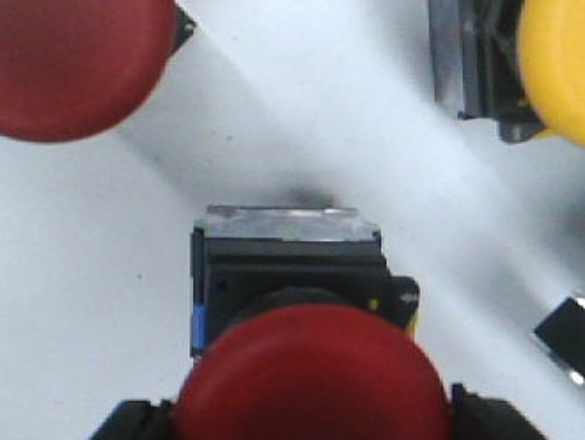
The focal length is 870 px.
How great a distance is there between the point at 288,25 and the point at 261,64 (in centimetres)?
1.1

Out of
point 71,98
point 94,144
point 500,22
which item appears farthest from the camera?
point 94,144

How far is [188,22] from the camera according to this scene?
0.19m

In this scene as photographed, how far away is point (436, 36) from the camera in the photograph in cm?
20.2

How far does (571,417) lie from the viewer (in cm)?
23.6

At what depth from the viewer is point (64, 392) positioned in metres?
0.22

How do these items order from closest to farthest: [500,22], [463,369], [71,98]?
[71,98], [500,22], [463,369]

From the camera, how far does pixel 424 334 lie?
0.23 m

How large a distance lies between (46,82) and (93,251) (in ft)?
0.29

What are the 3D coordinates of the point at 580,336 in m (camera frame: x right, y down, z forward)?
(0.053, 0.021, 0.159)

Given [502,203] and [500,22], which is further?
[502,203]

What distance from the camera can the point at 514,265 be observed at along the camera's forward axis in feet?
0.73

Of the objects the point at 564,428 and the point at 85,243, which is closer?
the point at 85,243

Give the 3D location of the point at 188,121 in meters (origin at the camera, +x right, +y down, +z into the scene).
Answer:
(-0.024, -0.023, 0.206)

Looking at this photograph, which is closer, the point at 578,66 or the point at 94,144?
the point at 578,66

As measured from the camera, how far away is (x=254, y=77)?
0.673 feet

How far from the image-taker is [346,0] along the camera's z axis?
0.668 feet

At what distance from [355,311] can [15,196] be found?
11.3 cm

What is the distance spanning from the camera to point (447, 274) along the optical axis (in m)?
0.22

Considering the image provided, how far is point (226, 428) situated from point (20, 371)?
4.54 inches

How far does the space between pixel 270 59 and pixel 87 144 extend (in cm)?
4.7

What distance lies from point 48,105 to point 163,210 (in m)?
0.08

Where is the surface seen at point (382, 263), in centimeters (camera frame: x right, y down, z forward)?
(1.6, 0.8, 15.3)
